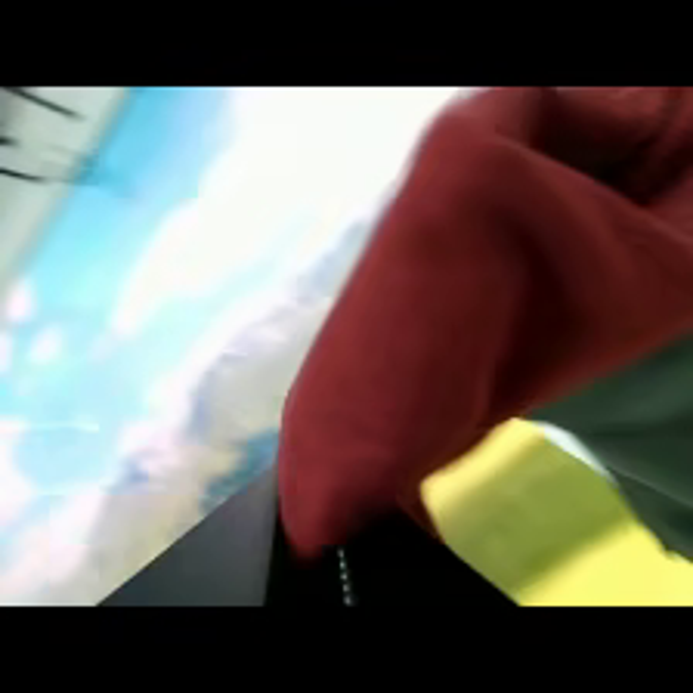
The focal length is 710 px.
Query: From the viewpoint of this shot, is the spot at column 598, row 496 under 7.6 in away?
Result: no
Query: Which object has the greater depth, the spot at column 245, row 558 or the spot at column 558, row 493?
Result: Of the spot at column 245, row 558 and the spot at column 558, row 493, the one with the larger depth is the spot at column 558, row 493.
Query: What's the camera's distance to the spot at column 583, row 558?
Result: Measured from the camera, the spot at column 583, row 558 is 18.3 in away.
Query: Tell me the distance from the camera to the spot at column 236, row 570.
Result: Looking through the camera, the spot at column 236, row 570 is about 5.1 in away.
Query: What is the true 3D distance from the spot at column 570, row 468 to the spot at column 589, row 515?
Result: As the crow flies, the spot at column 570, row 468 to the spot at column 589, row 515 is 1.2 in.
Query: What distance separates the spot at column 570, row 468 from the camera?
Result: The spot at column 570, row 468 sits 18.5 in from the camera.
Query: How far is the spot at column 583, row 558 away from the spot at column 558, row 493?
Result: The spot at column 558, row 493 lies at a distance from the spot at column 583, row 558 of about 1.7 in.
